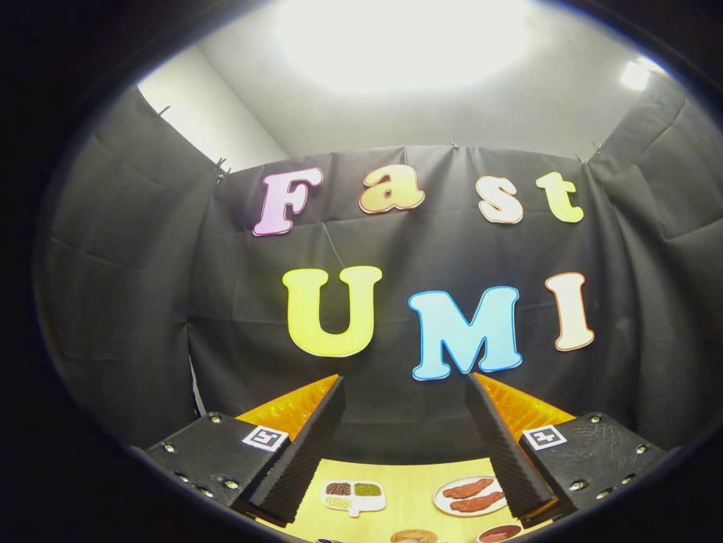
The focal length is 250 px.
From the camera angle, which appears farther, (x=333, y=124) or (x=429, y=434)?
(x=333, y=124)

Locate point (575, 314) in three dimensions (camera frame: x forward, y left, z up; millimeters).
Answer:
(554, -666, -155)

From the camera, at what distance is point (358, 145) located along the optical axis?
198.3 centimetres

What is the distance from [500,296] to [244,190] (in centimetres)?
108.4

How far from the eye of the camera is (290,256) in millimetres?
786

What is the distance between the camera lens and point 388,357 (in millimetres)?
632

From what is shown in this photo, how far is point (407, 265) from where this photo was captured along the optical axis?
2.306ft

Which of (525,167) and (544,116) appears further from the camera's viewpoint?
(544,116)

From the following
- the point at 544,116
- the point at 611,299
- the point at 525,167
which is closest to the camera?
the point at 611,299

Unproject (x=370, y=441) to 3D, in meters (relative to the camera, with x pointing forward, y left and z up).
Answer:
(0.567, 0.002, -0.572)

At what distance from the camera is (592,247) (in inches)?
23.68

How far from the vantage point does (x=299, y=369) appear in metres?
0.663

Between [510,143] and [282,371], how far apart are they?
2401 mm

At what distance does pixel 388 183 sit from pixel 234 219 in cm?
62.1

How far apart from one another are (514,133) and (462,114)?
49.2cm

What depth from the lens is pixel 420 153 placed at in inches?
34.06

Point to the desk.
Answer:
[408, 486]

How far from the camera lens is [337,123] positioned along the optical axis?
1.766 meters
